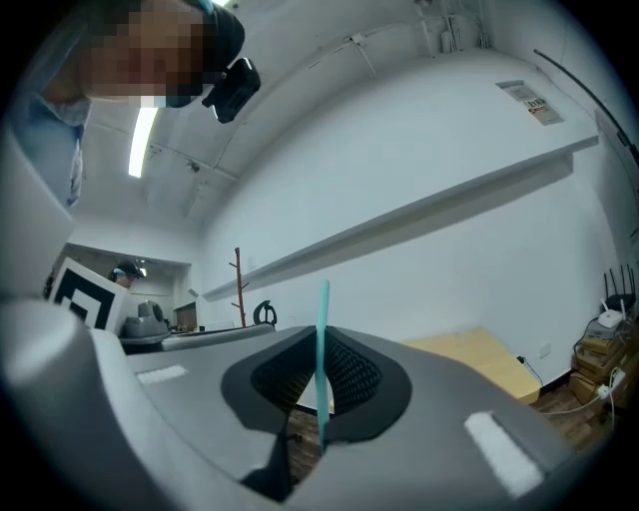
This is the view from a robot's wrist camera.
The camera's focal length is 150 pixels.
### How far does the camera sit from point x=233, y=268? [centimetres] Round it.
Roughly 169cm.

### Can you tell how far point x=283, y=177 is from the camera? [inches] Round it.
Roughly 55in.

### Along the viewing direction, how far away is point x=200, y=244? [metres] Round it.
Roughly 2.85m.

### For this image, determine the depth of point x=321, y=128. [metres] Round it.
Roughly 1.22m.

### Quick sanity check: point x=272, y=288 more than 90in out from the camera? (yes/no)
No.

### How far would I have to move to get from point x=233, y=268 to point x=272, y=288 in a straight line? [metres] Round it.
Roughly 0.66m.

